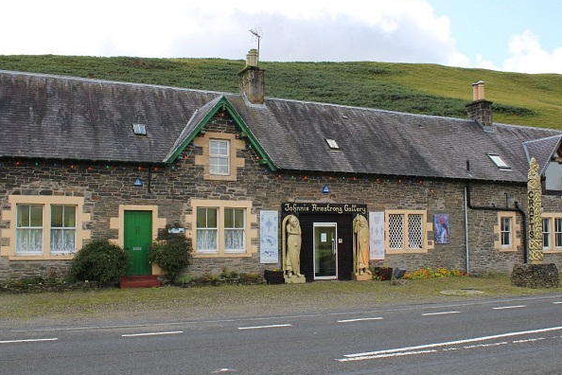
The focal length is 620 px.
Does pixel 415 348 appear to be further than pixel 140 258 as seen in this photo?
No

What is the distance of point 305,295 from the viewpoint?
1709cm

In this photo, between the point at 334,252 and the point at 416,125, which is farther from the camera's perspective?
the point at 416,125

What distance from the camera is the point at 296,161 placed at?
68.6ft

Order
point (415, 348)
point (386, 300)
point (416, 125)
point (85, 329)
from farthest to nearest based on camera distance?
1. point (416, 125)
2. point (386, 300)
3. point (85, 329)
4. point (415, 348)

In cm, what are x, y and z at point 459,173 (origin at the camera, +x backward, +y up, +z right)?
(-2384, 54, 698)

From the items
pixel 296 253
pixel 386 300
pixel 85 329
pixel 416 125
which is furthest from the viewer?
pixel 416 125

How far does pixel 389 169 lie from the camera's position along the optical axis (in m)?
22.3

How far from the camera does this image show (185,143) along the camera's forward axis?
62.0 ft

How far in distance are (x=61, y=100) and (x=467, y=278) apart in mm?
15416

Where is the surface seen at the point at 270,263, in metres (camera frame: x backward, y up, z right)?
(-20.20, -2.50, -0.35)

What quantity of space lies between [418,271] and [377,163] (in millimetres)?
4272

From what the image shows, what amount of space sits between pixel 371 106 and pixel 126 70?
3027 centimetres

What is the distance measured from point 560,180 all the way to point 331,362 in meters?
22.2

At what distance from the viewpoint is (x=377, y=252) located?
2191 centimetres

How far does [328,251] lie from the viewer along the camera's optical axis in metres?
21.4

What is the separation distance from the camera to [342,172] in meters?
21.3

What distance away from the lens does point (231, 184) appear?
65.7ft

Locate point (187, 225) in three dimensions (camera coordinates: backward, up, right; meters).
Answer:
(-19.37, -1.20, -2.91)

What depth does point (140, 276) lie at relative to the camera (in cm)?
1850

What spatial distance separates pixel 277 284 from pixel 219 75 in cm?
5748

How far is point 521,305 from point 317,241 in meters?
8.22
